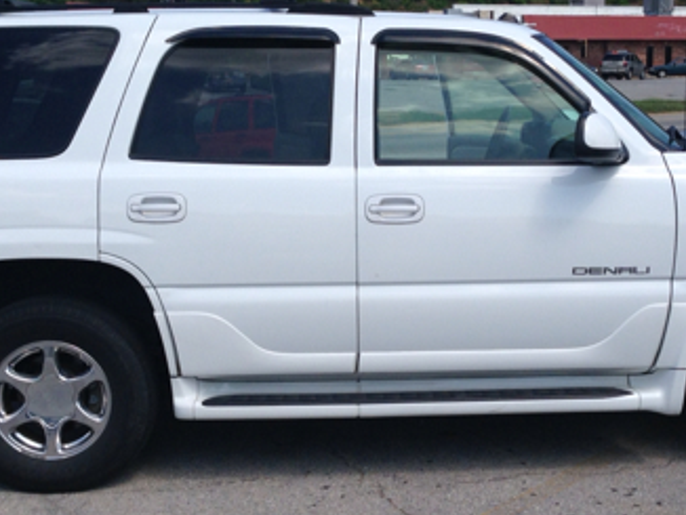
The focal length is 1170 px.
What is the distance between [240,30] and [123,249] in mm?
1075

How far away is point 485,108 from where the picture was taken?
5.04m

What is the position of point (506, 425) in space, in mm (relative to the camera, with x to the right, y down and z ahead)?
(830, 856, 5924)

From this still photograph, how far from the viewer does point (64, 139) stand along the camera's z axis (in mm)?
4922

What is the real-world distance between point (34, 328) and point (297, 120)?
4.60ft

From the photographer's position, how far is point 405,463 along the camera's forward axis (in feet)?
17.6

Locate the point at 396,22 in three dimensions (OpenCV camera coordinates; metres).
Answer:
(0.23, -1.03, 5.13)

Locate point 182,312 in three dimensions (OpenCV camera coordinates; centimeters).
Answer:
(-67, 23, 488)

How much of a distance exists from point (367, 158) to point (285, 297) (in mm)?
671

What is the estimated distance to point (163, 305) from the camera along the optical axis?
16.0 feet

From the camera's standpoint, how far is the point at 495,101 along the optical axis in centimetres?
506

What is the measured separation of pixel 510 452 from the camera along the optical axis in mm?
5486

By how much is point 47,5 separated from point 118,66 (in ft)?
2.34

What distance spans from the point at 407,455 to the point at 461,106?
1.66m

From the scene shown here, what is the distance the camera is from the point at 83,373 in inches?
198

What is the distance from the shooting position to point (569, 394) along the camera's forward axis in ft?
16.5

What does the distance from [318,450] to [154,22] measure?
2123mm

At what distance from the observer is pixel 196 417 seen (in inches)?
196
